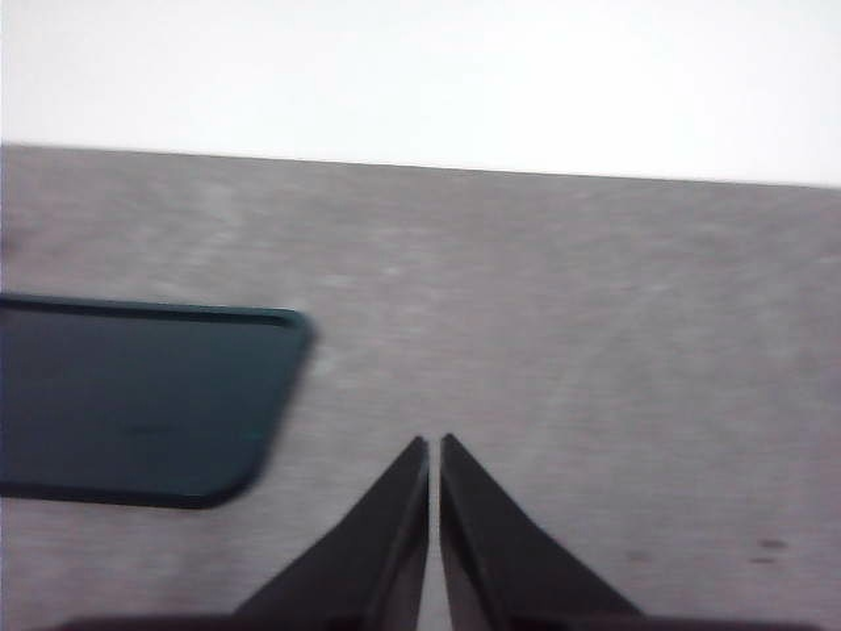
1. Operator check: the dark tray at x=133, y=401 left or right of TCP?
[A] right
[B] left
B
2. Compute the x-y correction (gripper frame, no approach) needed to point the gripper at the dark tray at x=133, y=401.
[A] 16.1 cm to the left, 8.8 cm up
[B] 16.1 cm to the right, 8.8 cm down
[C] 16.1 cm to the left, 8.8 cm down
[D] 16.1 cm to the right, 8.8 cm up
C
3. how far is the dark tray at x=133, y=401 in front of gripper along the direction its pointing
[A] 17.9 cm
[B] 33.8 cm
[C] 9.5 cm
A
